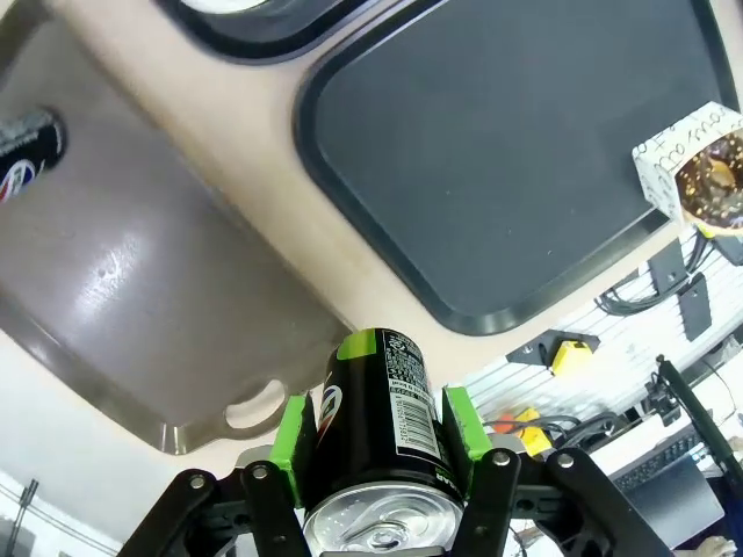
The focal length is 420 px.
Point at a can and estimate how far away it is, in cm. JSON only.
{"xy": [383, 493], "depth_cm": 10.8}
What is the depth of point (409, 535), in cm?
11.4
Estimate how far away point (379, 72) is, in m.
0.240
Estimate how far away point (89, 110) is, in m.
0.229
